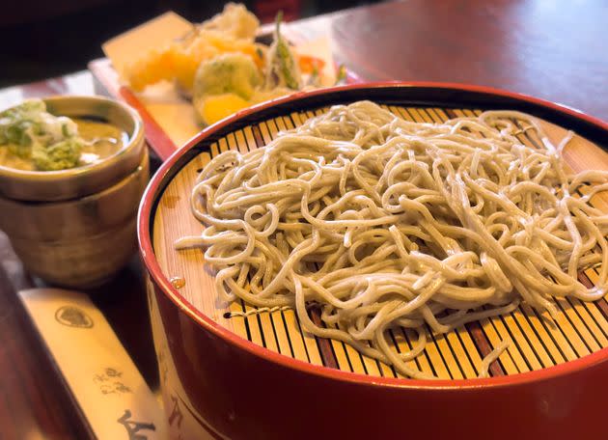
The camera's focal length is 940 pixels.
Question: What's the depth of the fried tempura vegetable located at <282, 63> in this frame? In centimeters, please. Return JSON.
Answer: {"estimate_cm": 86}

Question: Test: the fried tempura vegetable located at <282, 63> width greater than 4.8 centimetres? Return JSON.
Answer: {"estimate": false}

